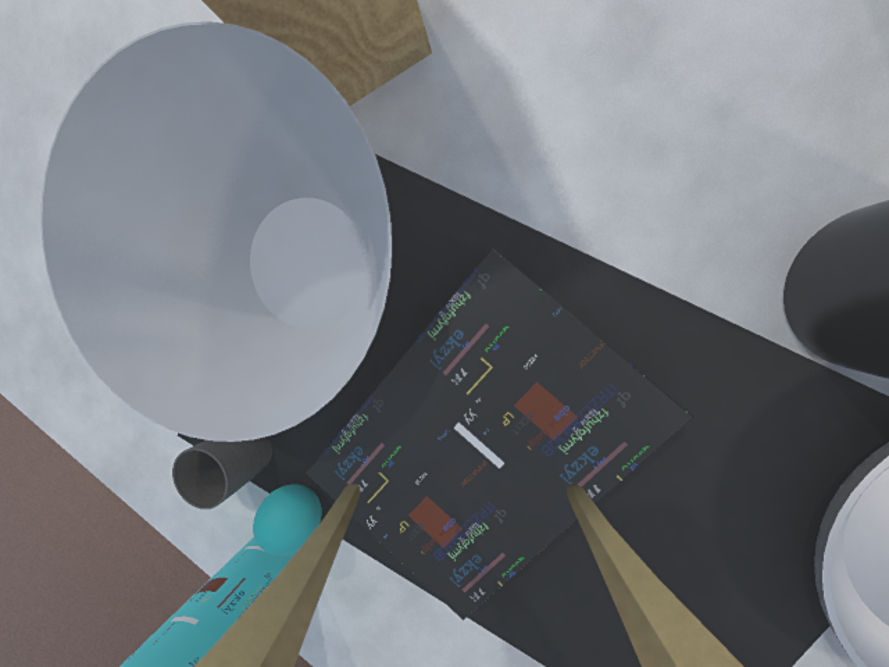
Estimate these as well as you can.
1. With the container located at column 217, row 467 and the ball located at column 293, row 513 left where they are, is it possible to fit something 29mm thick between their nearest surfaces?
no
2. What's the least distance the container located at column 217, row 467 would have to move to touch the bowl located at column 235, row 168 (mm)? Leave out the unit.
53
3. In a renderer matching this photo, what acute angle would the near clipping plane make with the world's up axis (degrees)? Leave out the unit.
78
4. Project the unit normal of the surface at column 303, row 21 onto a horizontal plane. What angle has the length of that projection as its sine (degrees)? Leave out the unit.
90
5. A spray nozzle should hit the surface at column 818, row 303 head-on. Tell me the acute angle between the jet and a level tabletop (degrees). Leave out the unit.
3
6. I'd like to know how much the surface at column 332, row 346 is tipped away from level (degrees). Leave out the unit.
60
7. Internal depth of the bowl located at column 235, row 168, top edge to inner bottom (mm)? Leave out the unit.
80
